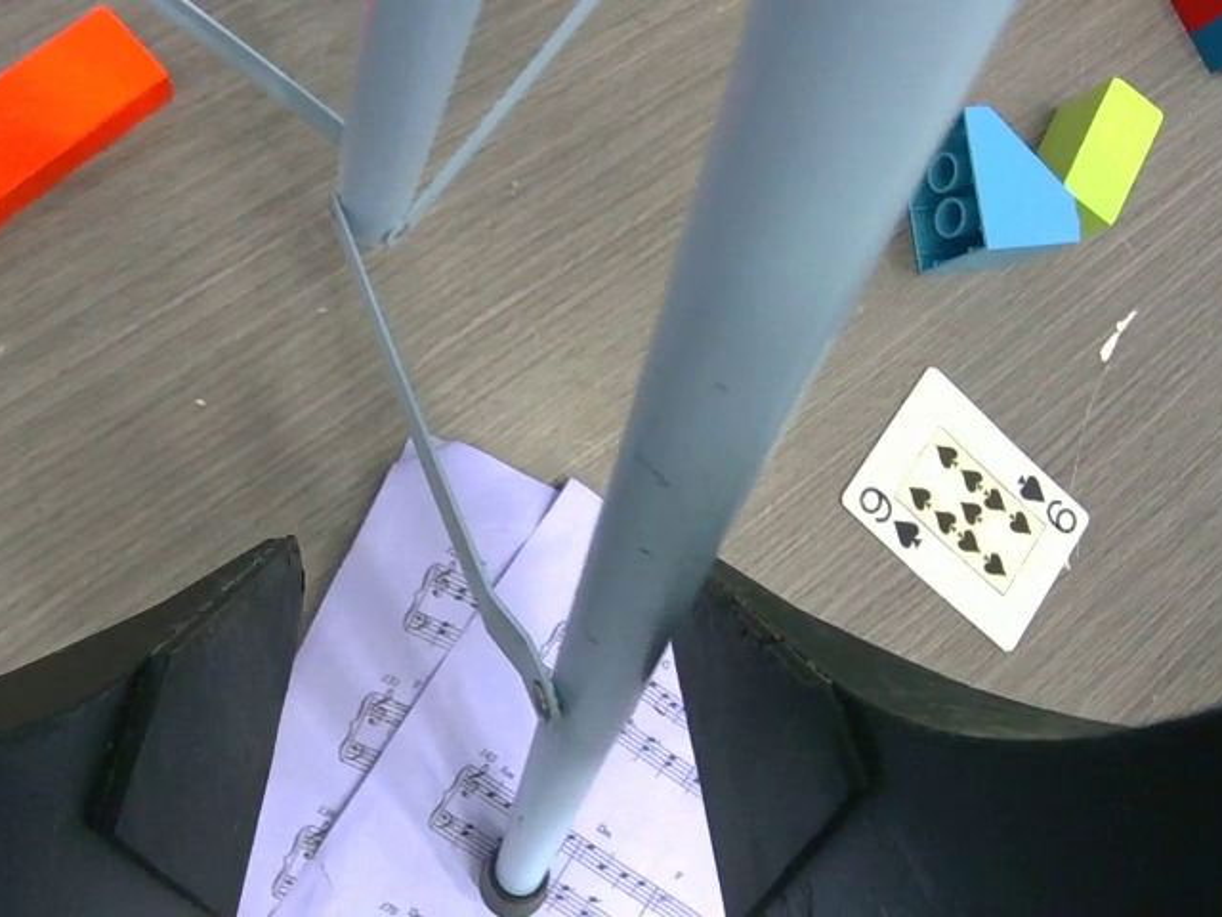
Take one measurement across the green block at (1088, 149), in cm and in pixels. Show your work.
Actual size: about 3.3 cm
Edges: (1049, 130), (1136, 173)
Apparent size = sqrt((1136 - 1049)^2 + (173 - 130)^2) = 97 px
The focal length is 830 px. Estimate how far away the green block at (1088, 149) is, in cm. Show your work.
Depth = focal length * actual size / apparent size = 830 * 3.3 / 97 = 28.2 cm
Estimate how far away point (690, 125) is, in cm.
27.8
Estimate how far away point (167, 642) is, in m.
0.096
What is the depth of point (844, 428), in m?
0.285
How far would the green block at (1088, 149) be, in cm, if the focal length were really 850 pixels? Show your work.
Depth = focal length * actual size / apparent size = 850 * 3.3 / 97 = 28.9 cm
